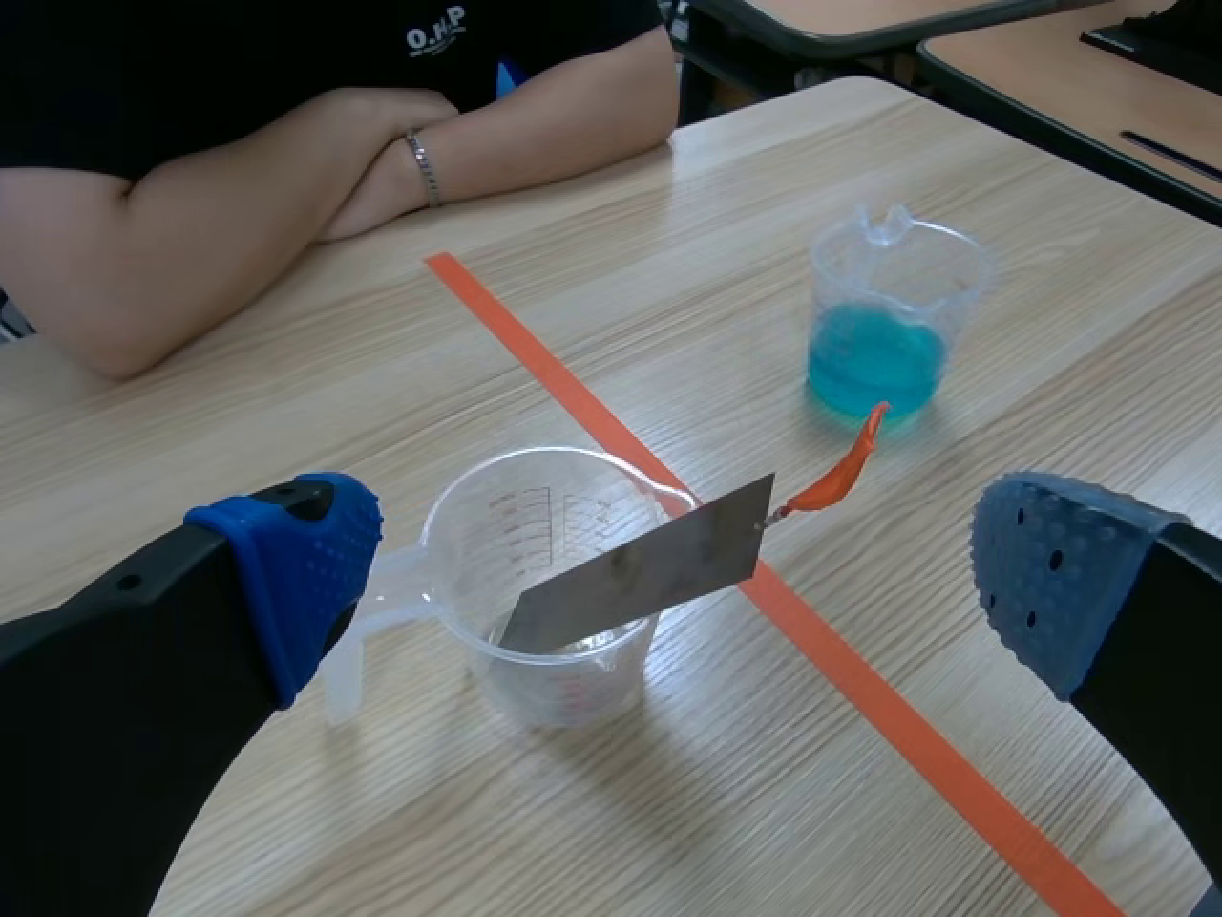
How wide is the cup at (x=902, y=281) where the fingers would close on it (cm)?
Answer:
Best guess: 8.4 cm.
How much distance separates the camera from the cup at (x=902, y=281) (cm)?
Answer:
Looks like 44.4 cm.
